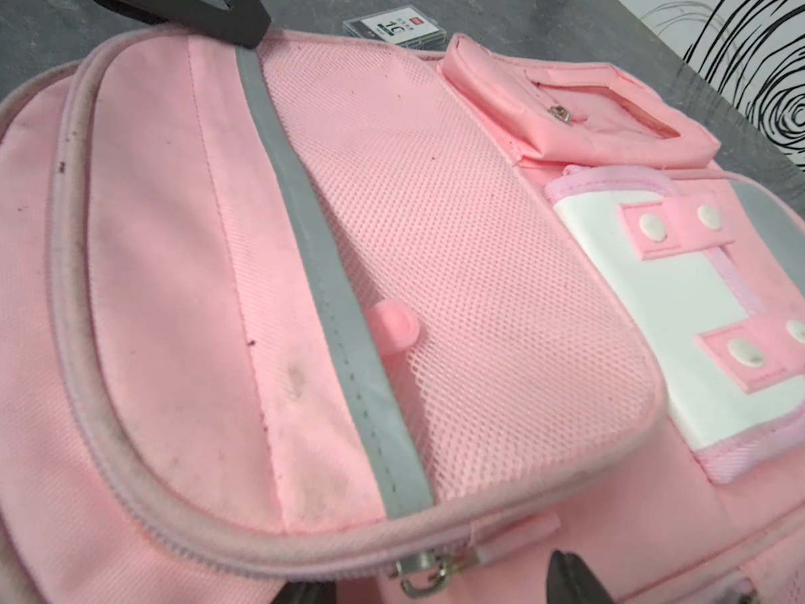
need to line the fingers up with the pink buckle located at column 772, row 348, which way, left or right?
Right.

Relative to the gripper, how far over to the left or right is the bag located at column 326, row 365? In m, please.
Left: 0.023 metres.

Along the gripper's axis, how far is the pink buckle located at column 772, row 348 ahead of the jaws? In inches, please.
3.3 inches.

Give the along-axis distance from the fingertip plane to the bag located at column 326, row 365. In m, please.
0.022 metres.

